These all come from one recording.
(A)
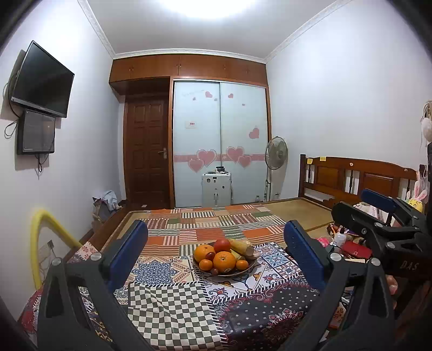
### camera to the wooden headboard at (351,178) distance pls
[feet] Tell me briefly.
3.7 ft from the camera.

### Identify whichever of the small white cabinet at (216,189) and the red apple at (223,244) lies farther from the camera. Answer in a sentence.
I'd go with the small white cabinet.

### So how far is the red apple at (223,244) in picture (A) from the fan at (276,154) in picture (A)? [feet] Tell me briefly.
Straight line: 5.8 ft.

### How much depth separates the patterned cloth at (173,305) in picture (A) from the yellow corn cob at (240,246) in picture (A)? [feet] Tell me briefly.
Around 0.6 ft, I think.

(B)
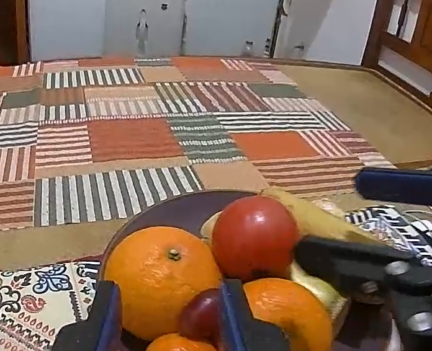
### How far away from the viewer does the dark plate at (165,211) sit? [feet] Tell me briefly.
Looks like 0.9 ft.

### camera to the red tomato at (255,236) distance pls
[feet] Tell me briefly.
Roughly 0.7 ft.

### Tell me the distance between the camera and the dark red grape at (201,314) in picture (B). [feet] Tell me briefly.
Around 0.6 ft.

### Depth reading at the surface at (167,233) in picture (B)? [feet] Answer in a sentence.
That's 0.7 ft.

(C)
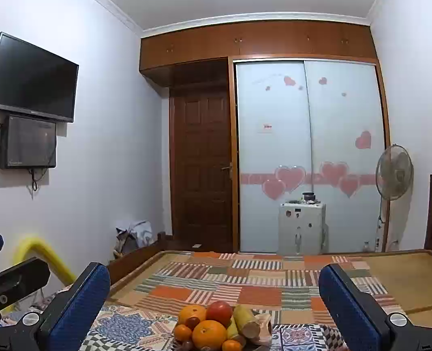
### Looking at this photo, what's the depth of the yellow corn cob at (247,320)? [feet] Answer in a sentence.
The depth is 1.3 ft.

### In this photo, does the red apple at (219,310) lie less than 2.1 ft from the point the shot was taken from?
yes

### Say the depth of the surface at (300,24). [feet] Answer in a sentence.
It's 7.2 ft away.

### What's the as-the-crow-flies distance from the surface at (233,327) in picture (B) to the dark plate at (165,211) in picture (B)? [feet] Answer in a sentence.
It's about 0.7 ft.

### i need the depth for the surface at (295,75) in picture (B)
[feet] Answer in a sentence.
Its depth is about 4.3 ft.

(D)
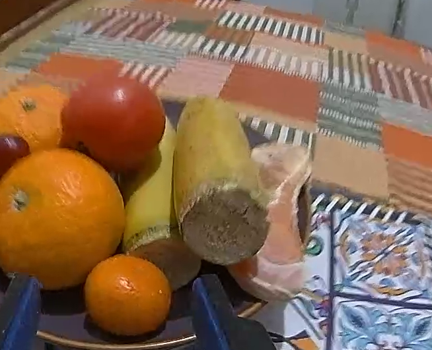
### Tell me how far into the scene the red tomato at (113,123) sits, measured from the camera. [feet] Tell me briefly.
Maybe 0.6 ft.

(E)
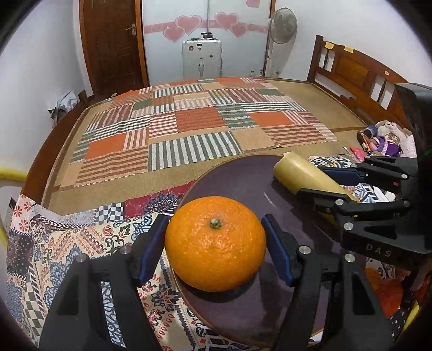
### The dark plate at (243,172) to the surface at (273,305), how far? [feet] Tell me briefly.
About 0.5 ft, straight-line.

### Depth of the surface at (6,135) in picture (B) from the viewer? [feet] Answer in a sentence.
That's 2.4 ft.

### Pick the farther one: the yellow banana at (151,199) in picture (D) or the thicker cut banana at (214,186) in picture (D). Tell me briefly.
Looks like the yellow banana.

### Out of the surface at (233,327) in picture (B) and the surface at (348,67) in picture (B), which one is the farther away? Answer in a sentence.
The farther one is the surface at (348,67) in picture (B).

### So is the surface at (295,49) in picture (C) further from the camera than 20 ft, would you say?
no

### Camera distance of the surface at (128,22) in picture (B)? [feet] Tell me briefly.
Approximately 5.2 ft.

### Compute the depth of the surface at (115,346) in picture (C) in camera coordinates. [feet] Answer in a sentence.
It's about 1.3 ft away.

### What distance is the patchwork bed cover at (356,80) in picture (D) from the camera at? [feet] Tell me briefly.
2.8 ft, roughly.

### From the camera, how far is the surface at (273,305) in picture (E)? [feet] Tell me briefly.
About 0.3 ft from the camera.

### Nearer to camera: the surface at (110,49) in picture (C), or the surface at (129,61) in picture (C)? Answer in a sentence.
The surface at (110,49) in picture (C) is nearer the lens.

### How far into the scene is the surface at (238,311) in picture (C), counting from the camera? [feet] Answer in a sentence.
Its depth is about 1.5 ft.

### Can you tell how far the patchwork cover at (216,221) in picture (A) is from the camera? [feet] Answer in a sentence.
It's roughly 4.1 ft from the lens.

